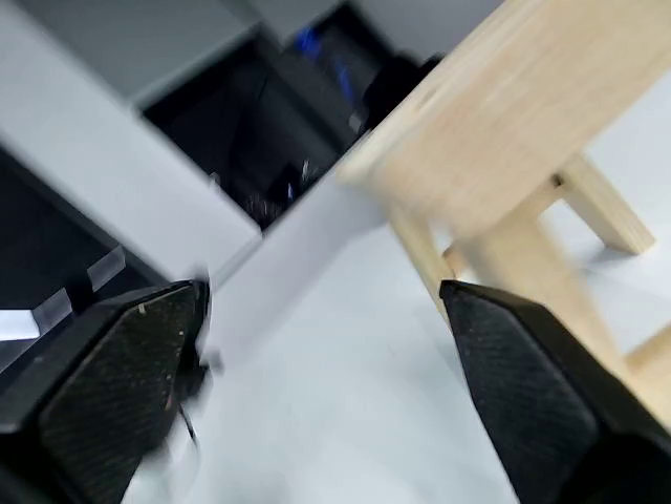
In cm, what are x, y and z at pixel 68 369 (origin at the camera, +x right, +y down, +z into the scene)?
(-4.5, 1.7, 5.5)

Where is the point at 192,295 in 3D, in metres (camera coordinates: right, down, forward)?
(-0.042, 0.008, 0.099)

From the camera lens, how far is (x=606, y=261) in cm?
29.5

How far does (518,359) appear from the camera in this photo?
0.065 m

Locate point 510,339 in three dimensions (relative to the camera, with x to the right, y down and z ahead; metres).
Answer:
(0.039, 0.015, 0.068)

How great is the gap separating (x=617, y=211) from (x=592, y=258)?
0.203 feet

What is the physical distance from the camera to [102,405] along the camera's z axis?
6.1 centimetres

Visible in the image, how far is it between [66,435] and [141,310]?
1.09 inches

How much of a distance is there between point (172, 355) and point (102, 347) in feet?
0.084

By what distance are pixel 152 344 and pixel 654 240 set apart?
1.267ft

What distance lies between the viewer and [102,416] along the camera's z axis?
6.1cm

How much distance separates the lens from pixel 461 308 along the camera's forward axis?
0.295 feet

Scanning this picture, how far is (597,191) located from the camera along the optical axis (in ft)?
0.820

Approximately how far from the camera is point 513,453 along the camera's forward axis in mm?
68

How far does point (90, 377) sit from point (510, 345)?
83mm

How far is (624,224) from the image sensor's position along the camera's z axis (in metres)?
0.270

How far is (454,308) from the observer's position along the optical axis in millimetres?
94
